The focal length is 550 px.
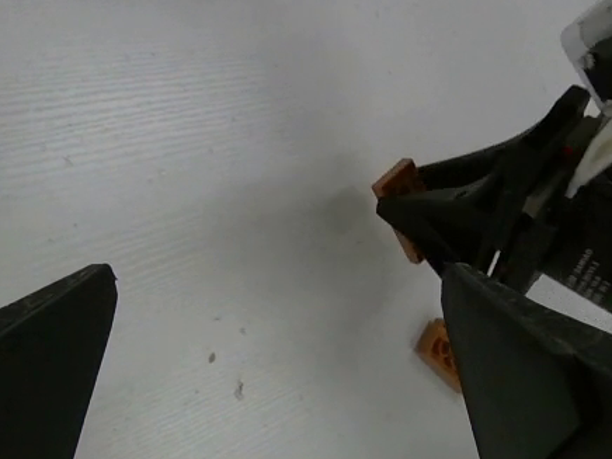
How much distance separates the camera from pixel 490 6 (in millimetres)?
478

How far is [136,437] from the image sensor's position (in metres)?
0.295

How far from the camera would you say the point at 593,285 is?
0.824ft

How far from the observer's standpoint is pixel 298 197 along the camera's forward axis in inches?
14.11

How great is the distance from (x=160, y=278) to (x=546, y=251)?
0.657 feet

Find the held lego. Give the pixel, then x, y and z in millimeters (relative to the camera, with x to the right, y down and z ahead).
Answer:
[397,177], at (57, -33, 343)

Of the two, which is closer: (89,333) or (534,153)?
(89,333)

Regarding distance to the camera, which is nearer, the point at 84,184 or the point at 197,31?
the point at 84,184

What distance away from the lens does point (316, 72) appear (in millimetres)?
371

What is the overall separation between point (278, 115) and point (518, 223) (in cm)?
16.8

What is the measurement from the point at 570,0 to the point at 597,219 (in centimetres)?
40.3

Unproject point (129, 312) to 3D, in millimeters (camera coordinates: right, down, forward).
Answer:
(-95, 45, 295)

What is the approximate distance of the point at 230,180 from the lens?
33.2 centimetres

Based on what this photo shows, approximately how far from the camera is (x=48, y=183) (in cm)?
27.5

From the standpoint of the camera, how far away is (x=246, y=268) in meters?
0.335

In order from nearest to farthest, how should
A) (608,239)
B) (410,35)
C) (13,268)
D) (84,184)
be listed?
1. (608,239)
2. (13,268)
3. (84,184)
4. (410,35)

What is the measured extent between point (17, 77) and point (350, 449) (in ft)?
0.989

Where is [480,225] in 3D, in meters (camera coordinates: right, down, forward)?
(0.087, -0.002, 0.277)
